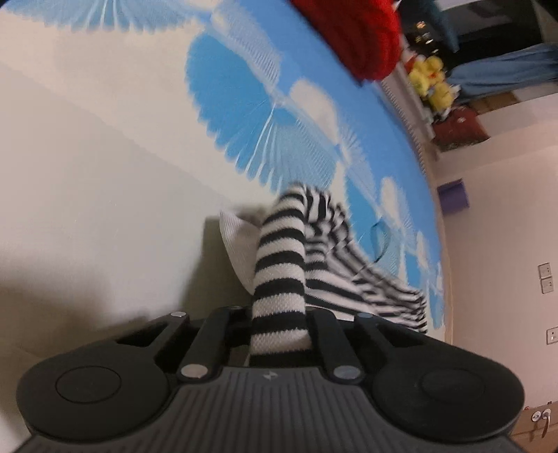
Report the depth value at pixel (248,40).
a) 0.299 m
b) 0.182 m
a)
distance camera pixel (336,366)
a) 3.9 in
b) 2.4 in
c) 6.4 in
b)
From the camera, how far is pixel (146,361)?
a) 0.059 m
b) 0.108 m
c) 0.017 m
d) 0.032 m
a)
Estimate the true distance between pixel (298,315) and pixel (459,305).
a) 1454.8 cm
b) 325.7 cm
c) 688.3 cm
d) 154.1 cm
d)
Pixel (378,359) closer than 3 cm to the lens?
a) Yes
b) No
b)
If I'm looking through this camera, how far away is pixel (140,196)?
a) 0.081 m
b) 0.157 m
b)
